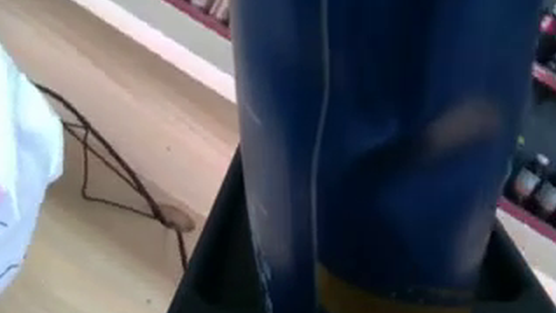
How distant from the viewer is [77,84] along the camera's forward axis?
25.59 inches

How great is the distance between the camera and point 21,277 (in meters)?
0.423

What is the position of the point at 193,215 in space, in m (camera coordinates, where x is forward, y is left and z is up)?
(0.627, 0.093, -0.065)

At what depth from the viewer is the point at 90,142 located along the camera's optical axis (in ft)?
2.087

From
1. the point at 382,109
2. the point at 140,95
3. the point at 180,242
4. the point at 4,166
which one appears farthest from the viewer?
the point at 140,95

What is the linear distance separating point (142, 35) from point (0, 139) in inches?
6.49

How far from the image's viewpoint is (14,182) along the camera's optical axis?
14.94 inches

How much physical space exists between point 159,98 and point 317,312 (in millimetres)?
582

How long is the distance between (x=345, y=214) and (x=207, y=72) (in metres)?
0.455

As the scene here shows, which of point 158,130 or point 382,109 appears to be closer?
point 382,109

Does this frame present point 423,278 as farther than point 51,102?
No

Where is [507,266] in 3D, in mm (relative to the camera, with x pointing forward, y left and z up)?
(86, -35, -17)

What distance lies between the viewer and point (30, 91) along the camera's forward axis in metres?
0.406

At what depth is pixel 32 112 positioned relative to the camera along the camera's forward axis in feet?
1.312

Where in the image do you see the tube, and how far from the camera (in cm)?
(389,14), 4.6 cm

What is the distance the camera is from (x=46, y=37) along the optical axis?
2.125 feet

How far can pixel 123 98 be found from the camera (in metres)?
0.638
